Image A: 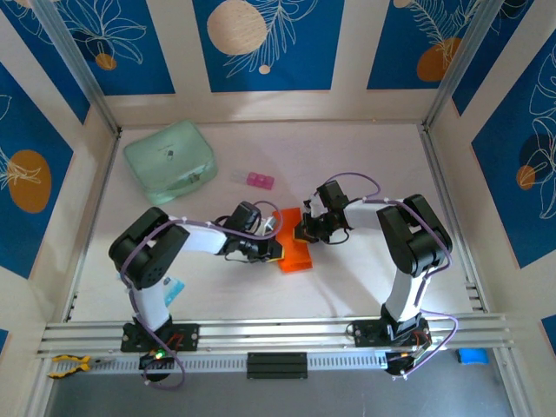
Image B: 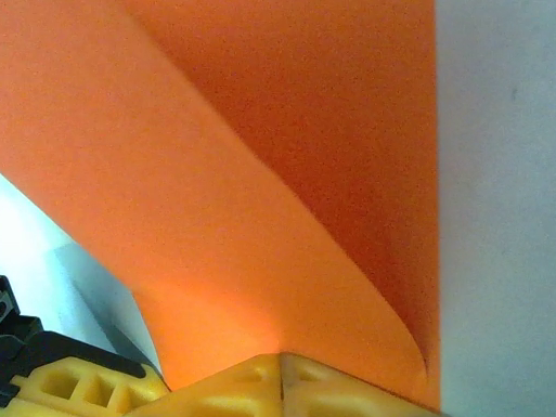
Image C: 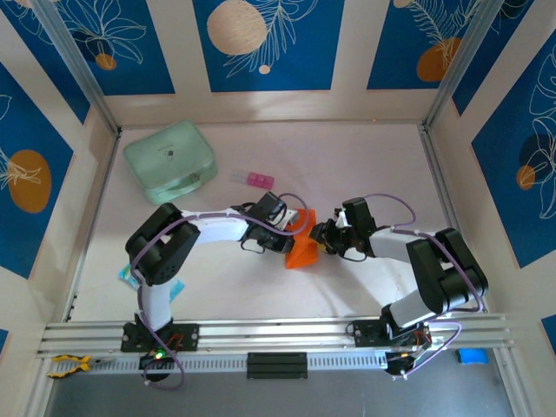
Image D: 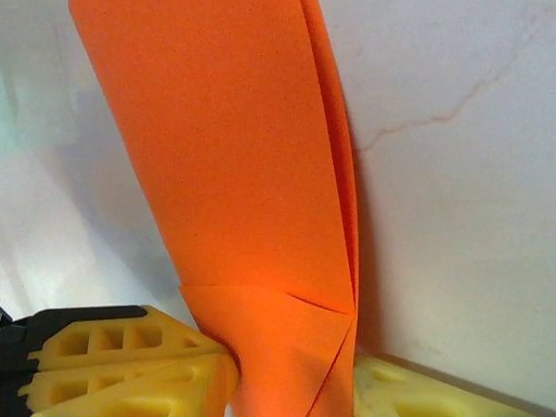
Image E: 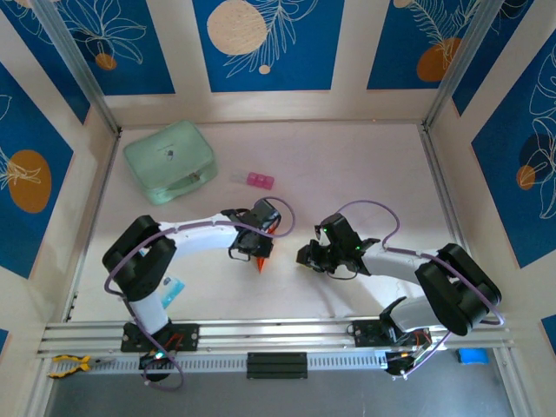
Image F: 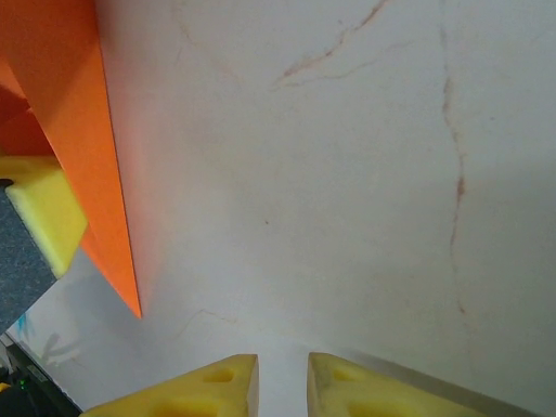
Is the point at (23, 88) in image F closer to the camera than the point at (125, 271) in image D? yes
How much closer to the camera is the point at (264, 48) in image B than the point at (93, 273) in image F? 0.151 meters
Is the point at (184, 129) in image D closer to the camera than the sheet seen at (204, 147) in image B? no
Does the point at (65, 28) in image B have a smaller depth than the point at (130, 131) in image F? yes
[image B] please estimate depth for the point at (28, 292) 0.274 meters
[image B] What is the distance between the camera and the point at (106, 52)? 0.088 meters
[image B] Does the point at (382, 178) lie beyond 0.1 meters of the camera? no
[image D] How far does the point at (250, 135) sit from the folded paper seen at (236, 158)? 0.009 meters
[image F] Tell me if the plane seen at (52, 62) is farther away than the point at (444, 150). yes
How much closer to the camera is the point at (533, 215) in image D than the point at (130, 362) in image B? 0.087 meters
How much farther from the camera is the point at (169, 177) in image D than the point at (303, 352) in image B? 0.054 meters
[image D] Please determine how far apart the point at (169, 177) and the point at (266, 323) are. 0.056 meters
